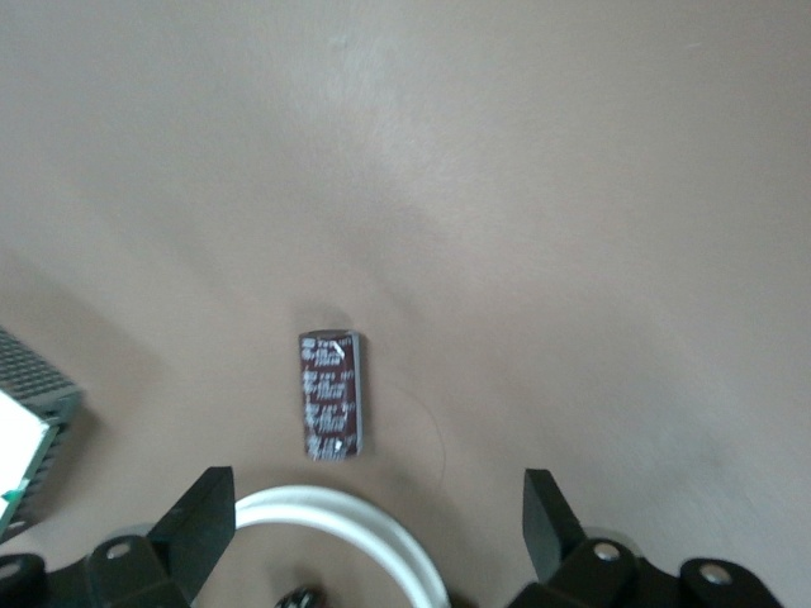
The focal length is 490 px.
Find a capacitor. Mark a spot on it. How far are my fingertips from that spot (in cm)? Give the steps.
Where the fingertips would meet: pixel (378, 494), depth ≈ 16.4 cm
Capacitor: pixel (330, 395), depth ≈ 23.9 cm
Forward = object depth − fingertip depth = 23.9 − 16.4 = 7.5 cm
Right of the fingertips ≈ -2.8 cm
Down from the fingertips ≈ -2.0 cm
Total distance = √(forward² + right² + down²) = √(7.5² + (-2.8)² + (-2.0)²) = 8.3 cm
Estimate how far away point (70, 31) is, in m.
0.27
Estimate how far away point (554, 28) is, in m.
0.23
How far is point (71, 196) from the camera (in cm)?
27.7
